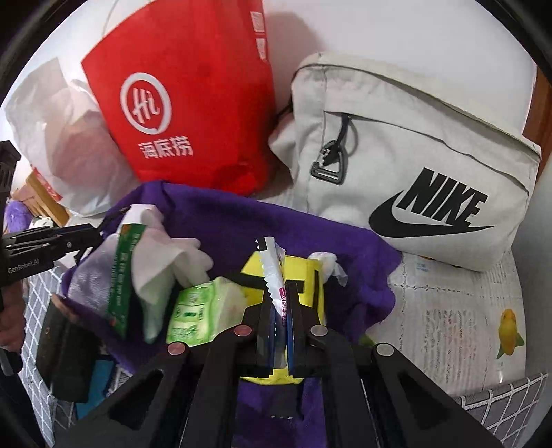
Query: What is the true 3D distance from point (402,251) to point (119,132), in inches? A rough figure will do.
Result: 15 inches
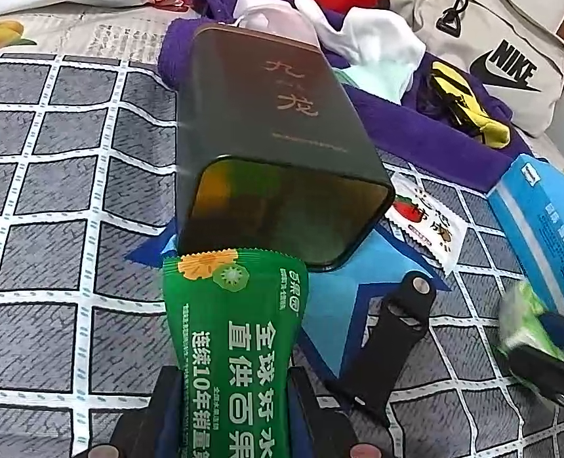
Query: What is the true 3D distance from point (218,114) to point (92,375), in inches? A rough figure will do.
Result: 4 inches
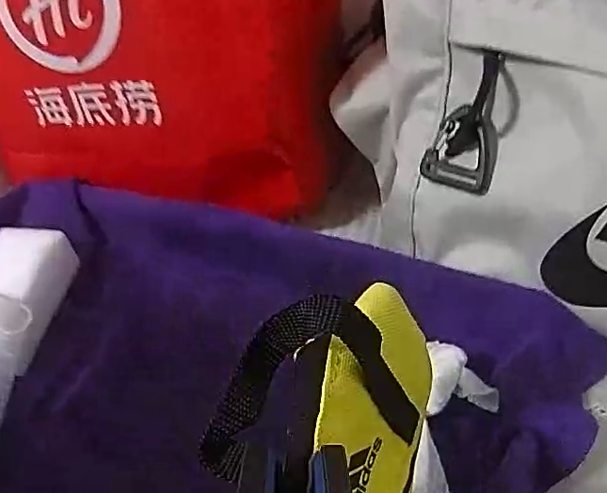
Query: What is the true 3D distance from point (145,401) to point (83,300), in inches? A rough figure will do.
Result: 3 inches
